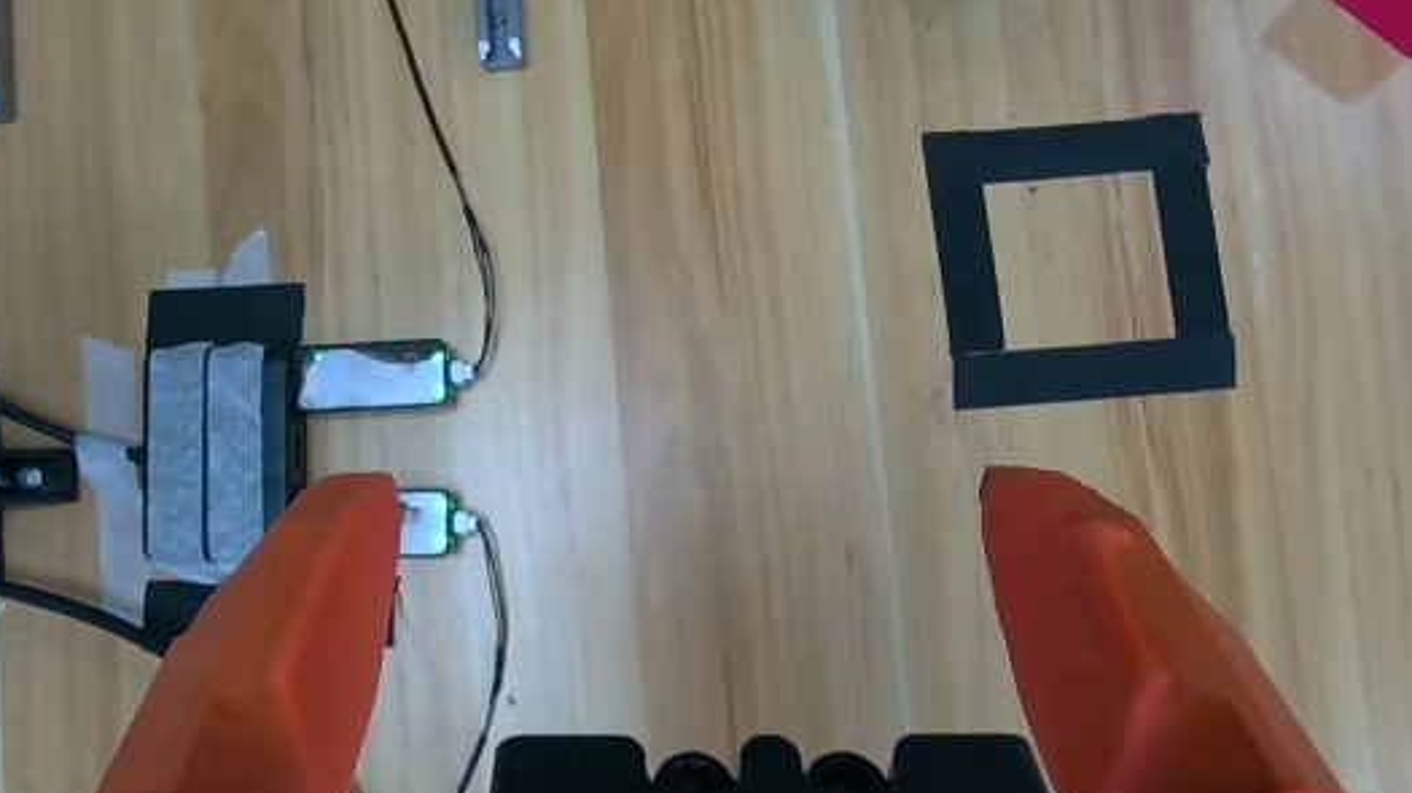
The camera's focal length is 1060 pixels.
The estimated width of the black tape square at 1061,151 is 4 in.
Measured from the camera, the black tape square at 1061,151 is 15 in away.
